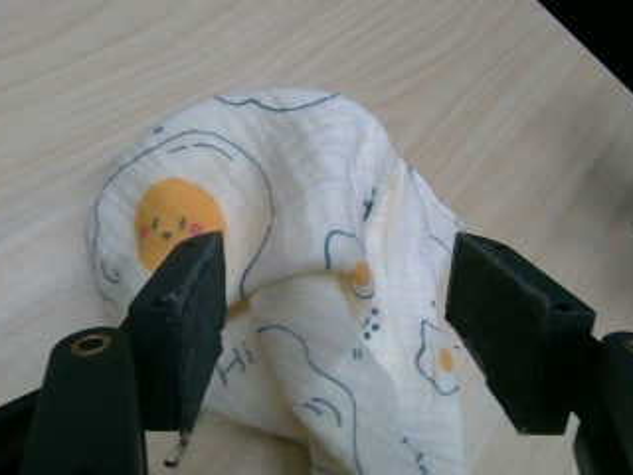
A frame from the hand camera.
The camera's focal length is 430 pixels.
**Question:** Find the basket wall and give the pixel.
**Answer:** I can't tell, because I don't see any basket wall.

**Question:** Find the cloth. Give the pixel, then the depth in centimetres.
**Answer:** (x=297, y=260), 13.1 centimeters

